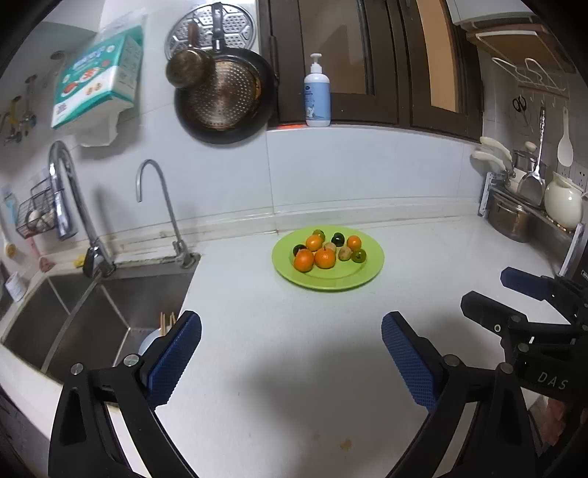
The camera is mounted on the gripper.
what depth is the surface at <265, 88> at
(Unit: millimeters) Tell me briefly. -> Looking through the camera, the surface at <265, 88> is about 368 mm away.
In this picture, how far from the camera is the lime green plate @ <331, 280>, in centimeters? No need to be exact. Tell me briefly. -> From the lens, the lime green plate @ <331, 280> is about 38 cm away.
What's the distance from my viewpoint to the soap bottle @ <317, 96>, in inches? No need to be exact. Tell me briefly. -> The camera is separated from the soap bottle @ <317, 96> by 16 in.
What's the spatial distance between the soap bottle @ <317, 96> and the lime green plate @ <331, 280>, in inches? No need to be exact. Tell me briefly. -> The estimated distance from the lime green plate @ <331, 280> to the soap bottle @ <317, 96> is 16 in.
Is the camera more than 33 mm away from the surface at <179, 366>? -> Yep.
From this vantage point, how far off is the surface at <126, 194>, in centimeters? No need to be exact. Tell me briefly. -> The depth of the surface at <126, 194> is 47 cm.
